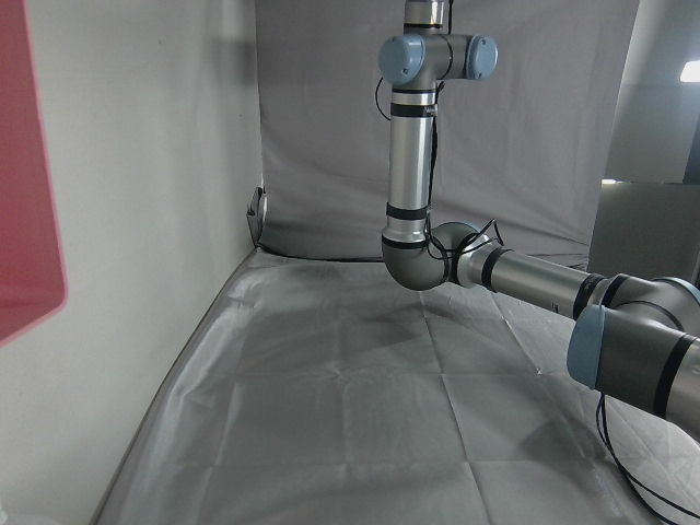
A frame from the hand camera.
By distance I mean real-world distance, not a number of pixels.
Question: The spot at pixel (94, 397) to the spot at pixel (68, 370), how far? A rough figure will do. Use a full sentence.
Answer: Going straight from the spot at pixel (94, 397) to the spot at pixel (68, 370) covers 7 centimeters.

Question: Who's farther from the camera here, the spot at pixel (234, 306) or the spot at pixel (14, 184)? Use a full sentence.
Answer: Looking at the spot at pixel (234, 306) and the spot at pixel (14, 184), the one further back is the spot at pixel (234, 306).

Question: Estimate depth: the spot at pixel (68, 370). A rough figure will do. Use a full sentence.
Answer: Measured from the camera, the spot at pixel (68, 370) is 55 centimeters away.

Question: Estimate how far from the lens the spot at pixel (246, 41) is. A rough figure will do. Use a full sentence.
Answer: From the look of it, the spot at pixel (246, 41) is 122 centimeters from the camera.

